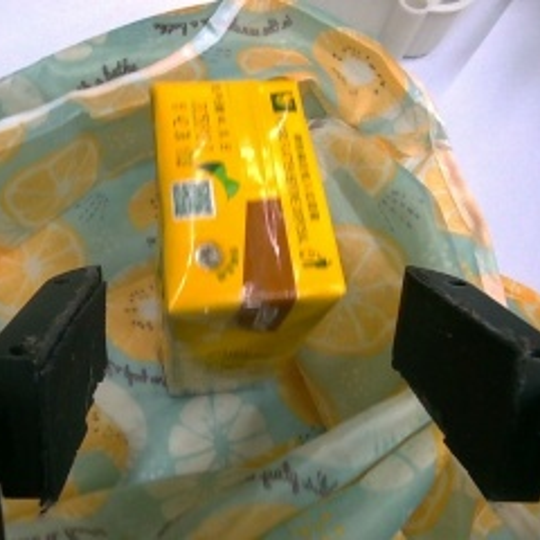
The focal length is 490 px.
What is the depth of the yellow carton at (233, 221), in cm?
11.4
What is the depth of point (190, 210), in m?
0.111
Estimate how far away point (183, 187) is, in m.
0.113
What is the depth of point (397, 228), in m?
0.162
